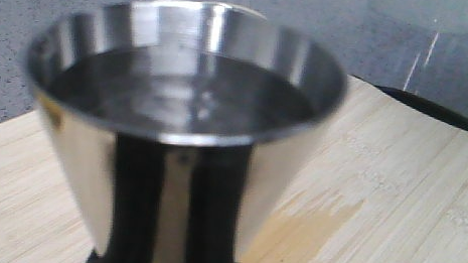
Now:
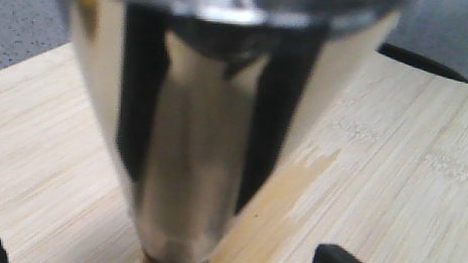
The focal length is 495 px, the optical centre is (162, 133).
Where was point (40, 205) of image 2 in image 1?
[80, 237]
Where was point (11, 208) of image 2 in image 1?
[53, 238]
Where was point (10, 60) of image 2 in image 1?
hidden
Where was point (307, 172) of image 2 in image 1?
[331, 220]
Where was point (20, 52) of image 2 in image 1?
hidden
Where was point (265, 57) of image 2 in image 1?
moved
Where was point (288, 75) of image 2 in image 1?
moved
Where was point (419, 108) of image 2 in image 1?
[443, 162]
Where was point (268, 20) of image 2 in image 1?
moved
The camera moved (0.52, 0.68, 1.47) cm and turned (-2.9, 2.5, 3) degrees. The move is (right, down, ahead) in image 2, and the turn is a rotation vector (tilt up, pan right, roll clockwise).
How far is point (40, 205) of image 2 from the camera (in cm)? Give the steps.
In image 1: (80, 237)
Lens distortion: small
Corrected for the turn = (80, 237) rotated by (2.9, -2.5, -3) degrees = (63, 217)
Shift in x = 63 - 40 = 23 px
Pixels from centre = 63 - 162 = -99 px
Depth = (focal length * move right - pixels from centre * move ahead) / shift = (495 * 0.52 - (-99) * 1.47) / 23 = (257.4 - (-145.53)) / 23 = 402.93 / 23 = 17.5 cm
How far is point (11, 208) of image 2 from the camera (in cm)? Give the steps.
In image 1: (53, 238)
Lens distortion: small
Corrected for the turn = (53, 238) rotated by (2.9, -2.5, -3) degrees = (36, 219)
Shift in x = 36 - 11 = 25 px
Pixels from centre = 36 - 162 = -126 px
Depth = (focal length * move right - pixels from centre * move ahead) / shift = (495 * 0.52 - (-126) * 1.47) / 25 = (257.4 - (-185.22)) / 25 = 442.62 / 25 = 17.7 cm
